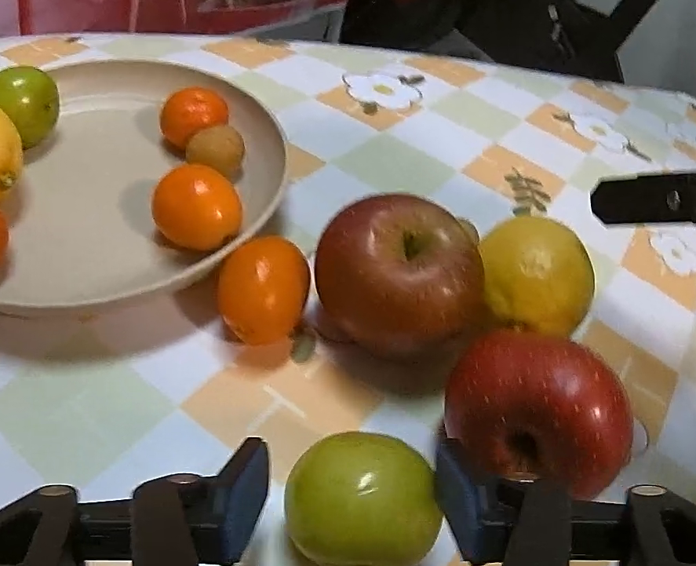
### From the viewpoint of this shot, is the surface at (402, 217) under 10 inches away? Return a boolean.
true

### please estimate depth for the surface at (45, 118)
Report lengths in inches.
10.8 inches

### For this image, determine the depth of the surface at (448, 349). Report lengths in inches.
9.8 inches

### Depth estimate for the surface at (235, 316), please. Report lengths in inches.
8.5 inches

### Estimate the distance between the camera and the surface at (683, 285). Report lengths in inches.
12.6 inches

